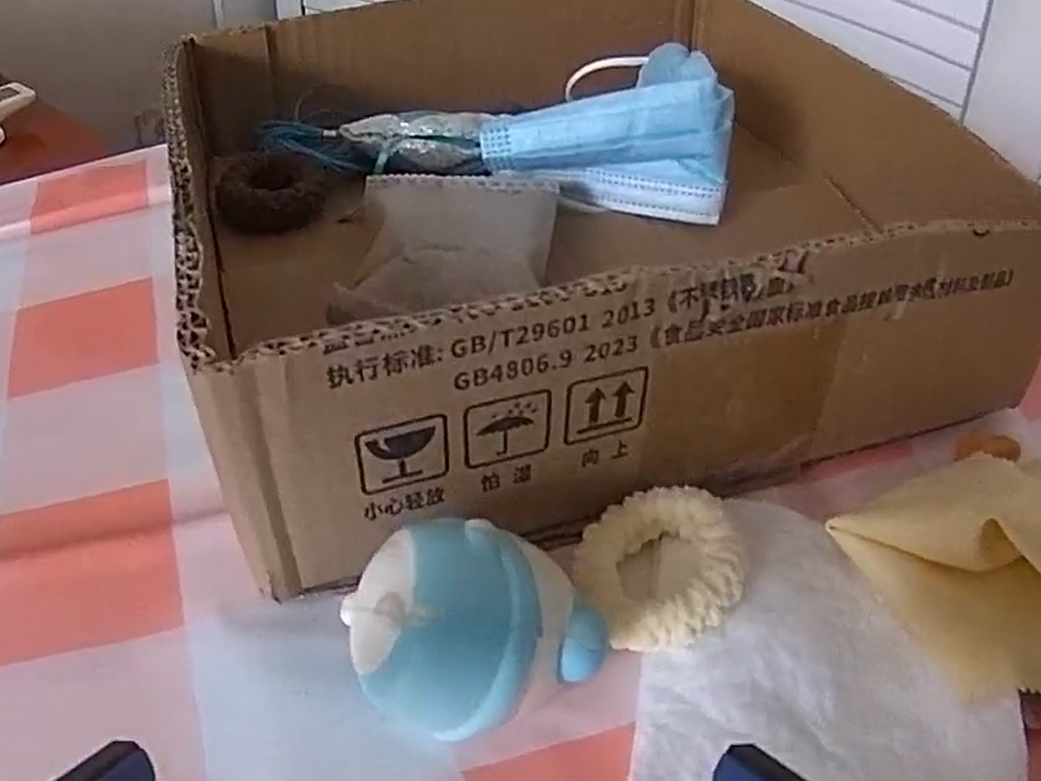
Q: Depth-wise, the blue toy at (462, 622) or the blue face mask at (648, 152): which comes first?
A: The blue toy.
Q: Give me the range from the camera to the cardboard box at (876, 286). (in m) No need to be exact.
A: 0.20m.
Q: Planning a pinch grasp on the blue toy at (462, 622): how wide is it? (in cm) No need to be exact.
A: 5cm.
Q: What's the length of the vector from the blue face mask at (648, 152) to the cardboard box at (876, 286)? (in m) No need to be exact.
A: 0.11m.
